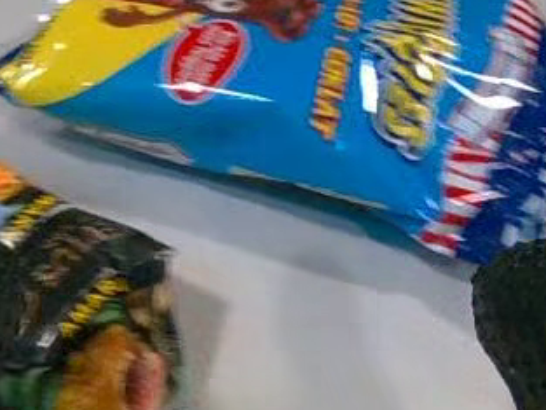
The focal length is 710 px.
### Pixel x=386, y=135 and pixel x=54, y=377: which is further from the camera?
pixel x=386, y=135

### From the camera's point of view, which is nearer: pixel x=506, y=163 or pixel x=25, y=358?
pixel x=25, y=358

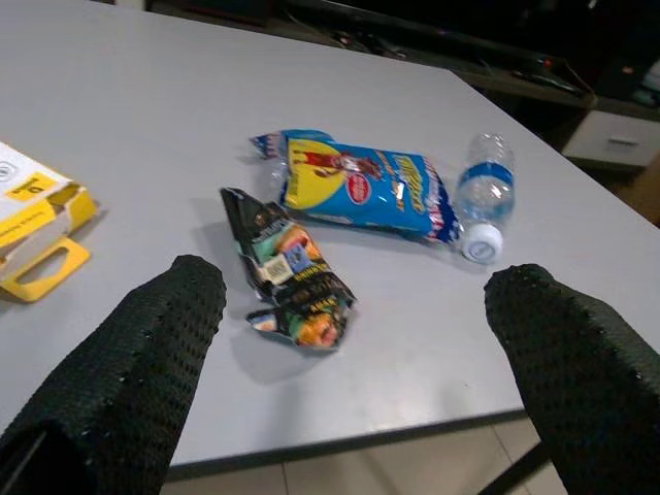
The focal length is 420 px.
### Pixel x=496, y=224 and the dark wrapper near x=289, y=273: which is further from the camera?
pixel x=496, y=224

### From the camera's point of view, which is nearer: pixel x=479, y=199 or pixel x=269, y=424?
pixel x=269, y=424

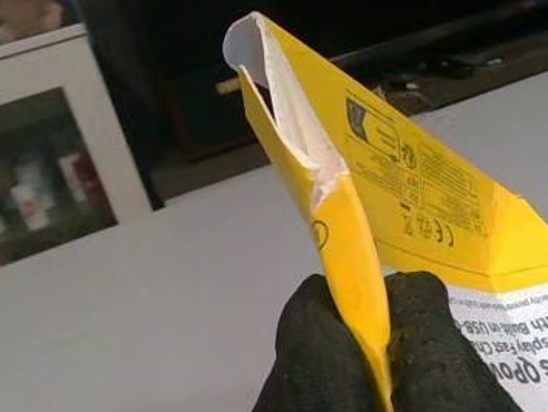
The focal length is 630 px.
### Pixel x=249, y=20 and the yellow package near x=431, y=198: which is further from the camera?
yellow package near x=431, y=198

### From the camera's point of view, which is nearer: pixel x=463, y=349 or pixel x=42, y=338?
pixel x=463, y=349

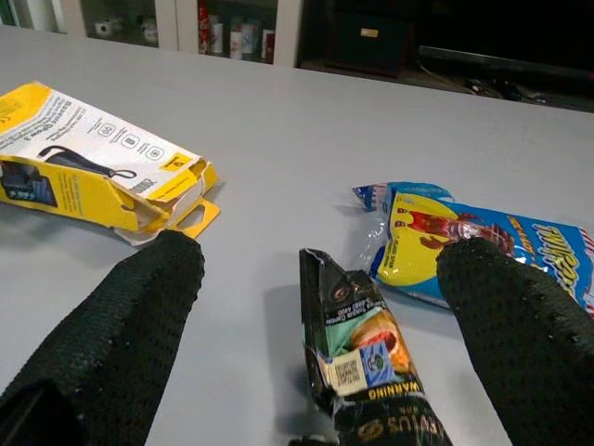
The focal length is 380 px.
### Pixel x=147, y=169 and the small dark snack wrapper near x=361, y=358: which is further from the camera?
pixel x=147, y=169

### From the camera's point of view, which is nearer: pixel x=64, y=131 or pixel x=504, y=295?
pixel x=504, y=295

